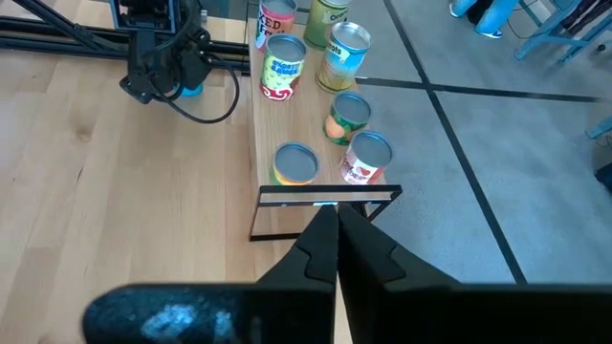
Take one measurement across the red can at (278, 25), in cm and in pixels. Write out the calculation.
True span ≈ 6.2 cm
Edge pixels: (257, 23), (292, 27)
Span in the image = √((292 - 257)² + (27 - 23)²) = 35 px
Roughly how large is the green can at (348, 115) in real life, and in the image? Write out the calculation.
True span ≈ 8.5 cm
Edge pixels: (335, 143), (359, 94)
Span in the image = √((359 - 335)² + (143 - 94)²) = 55 px
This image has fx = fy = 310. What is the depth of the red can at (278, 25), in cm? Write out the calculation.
Distance = focal length × true span / span in the image = 310 × 6.2 / 35 = 54.9 cm
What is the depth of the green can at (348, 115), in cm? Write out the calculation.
Distance = focal length × true span / span in the image = 310 × 8.5 / 55 = 47.9 cm
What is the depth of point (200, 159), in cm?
58.8
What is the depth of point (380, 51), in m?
2.452
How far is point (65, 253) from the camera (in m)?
0.452
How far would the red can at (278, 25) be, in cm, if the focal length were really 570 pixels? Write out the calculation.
Distance = focal length × true span / span in the image = 570 × 6.2 / 35 = 101.0 cm
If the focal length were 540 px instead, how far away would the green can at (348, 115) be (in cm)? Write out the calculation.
Distance = focal length × true span / span in the image = 540 × 8.5 / 55 = 83.5 cm
